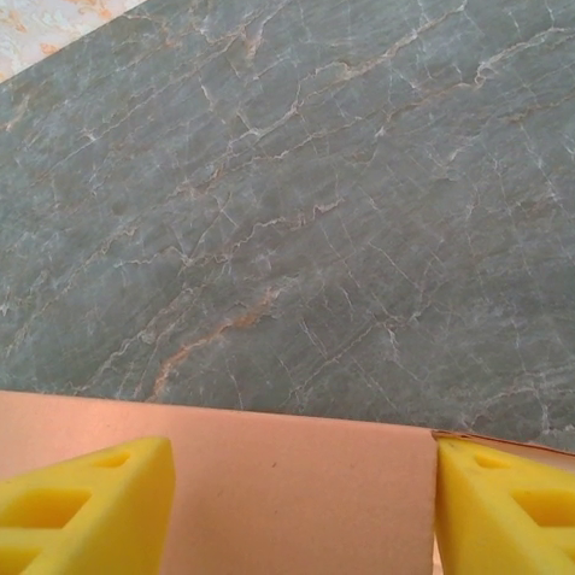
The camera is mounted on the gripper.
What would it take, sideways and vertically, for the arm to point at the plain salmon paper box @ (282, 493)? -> Left 0.4 cm; down 0.6 cm.
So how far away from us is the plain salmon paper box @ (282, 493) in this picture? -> About 9.2 cm.
